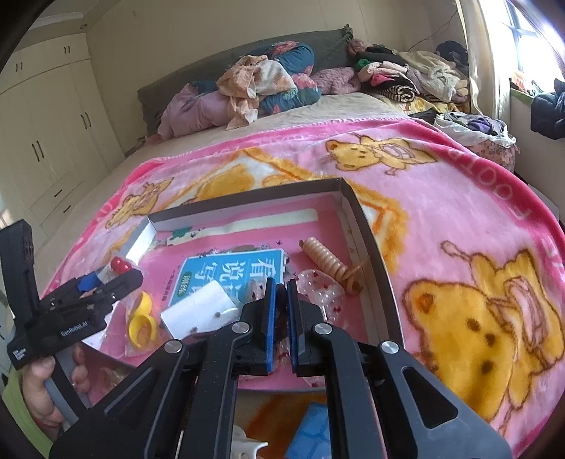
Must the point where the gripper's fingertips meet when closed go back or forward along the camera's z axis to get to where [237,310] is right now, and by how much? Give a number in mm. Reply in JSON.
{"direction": "forward", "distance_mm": 48}

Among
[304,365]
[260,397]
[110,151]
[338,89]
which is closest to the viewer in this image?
[304,365]

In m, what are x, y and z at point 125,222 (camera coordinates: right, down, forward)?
(-0.348, -0.021, 0.399)

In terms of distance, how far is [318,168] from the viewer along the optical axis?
0.38 metres

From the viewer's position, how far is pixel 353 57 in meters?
1.27

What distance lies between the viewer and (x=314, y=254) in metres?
0.20

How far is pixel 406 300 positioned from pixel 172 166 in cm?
68.3

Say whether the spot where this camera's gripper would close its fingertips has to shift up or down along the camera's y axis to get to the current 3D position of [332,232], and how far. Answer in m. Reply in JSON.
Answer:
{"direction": "up", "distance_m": 0.036}

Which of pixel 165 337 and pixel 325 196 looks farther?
pixel 325 196

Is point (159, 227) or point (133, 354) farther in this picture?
point (159, 227)

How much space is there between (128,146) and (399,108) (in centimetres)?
296.4

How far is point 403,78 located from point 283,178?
1.37m

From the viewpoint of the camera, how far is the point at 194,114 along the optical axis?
108.5 centimetres

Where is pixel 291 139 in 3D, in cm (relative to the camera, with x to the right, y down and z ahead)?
(2.9, -23.7, 52.3)

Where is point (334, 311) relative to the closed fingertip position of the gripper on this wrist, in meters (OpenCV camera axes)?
(0.038, 0.021, 0.018)

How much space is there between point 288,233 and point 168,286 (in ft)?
0.51

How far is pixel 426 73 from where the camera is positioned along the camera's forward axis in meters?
0.91

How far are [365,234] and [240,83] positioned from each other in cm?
106.9

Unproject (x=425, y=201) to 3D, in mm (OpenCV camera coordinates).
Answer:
(193, -42, 240)

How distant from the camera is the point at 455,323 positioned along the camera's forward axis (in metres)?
0.12

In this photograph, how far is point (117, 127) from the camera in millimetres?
1966

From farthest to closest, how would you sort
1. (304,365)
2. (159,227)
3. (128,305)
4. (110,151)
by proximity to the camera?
(110,151) > (159,227) > (128,305) > (304,365)

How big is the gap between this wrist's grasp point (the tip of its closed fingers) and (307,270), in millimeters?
56

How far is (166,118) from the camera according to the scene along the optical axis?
52.67 inches

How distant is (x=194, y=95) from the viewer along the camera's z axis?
1467 mm

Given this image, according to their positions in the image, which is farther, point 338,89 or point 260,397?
point 338,89

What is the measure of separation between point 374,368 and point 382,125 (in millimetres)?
626
